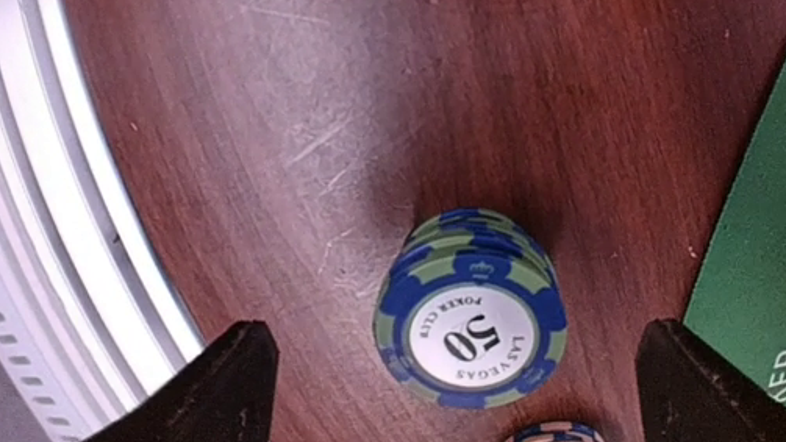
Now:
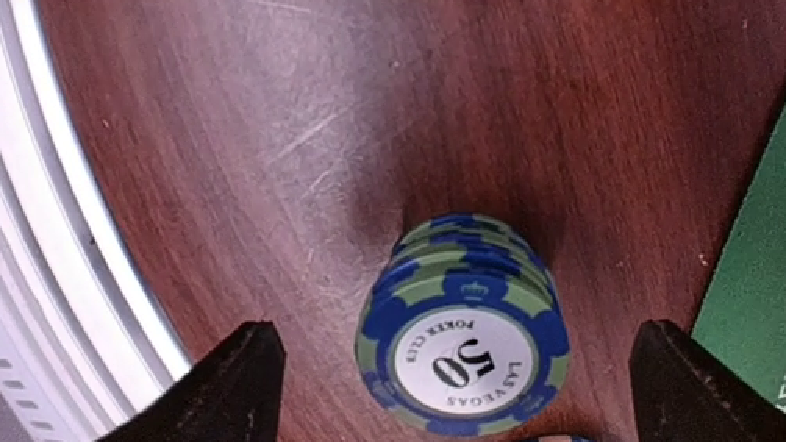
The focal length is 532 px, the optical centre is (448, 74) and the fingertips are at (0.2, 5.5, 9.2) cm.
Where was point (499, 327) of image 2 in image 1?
[504, 303]
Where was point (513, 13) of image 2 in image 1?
[514, 25]
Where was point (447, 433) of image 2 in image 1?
[456, 406]
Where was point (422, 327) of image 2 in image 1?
[435, 303]
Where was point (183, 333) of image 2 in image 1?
[204, 326]
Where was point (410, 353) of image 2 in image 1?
[423, 329]
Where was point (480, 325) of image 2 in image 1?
[486, 302]
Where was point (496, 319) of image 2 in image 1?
[500, 295]
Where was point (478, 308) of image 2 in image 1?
[485, 285]
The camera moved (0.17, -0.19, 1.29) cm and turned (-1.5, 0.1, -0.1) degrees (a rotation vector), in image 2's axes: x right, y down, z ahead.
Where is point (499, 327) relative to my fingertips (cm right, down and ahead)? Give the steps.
Match in image 1: (504, 303)
Lens distortion: too large to triangulate
Depth ≈ 8.6 cm
Right of the camera ≈ 0.9 cm
Down from the camera ≈ 4.5 cm
Offset = (right, down, depth) − fingertips = (0.9, 4.5, 8.6) − (0.2, 5.5, 9.2) = (0.7, -1.0, -0.6) cm
Between the fingers? maybe
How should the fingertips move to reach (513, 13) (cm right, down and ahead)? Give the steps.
Match in image 1: (514, 25)
Lens distortion: small
Without the rotation = (514, 25) rotated by (1.5, -0.1, 0.1) degrees = (513, 11)
Shift in y = 11 − 13 = -2 px, too small to triangulate
Depth ≈ 12.3 cm
Right of the camera = (x − centre x) × depth / focal length = (513 − 448) × 12.3 / 532 = 1.5 cm
Down from the camera = (y − centre y) × depth / focal length = (13 − 74) × 12.3 / 532 = -1.4 cm
Offset = (right, down, depth) − fingertips = (1.5, -1.4, 12.3) − (0.2, 5.5, 9.2) = (1.3, -6.9, 3.1) cm
Between the fingers? no
